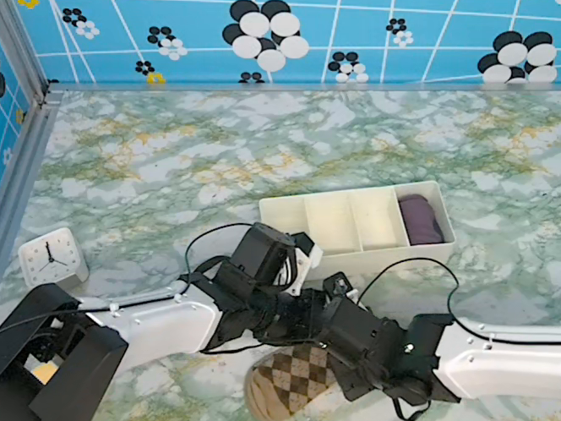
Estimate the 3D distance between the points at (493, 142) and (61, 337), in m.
0.852
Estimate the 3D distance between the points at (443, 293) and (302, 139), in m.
0.375
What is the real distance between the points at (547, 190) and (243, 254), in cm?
60.1
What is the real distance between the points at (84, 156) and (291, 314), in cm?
54.4
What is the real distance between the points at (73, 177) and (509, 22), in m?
0.837
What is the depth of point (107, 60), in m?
1.228
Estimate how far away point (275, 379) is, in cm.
86.0
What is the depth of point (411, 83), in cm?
126.4
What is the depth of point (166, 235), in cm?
102.1
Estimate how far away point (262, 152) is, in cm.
112.8
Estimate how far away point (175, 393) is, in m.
0.863
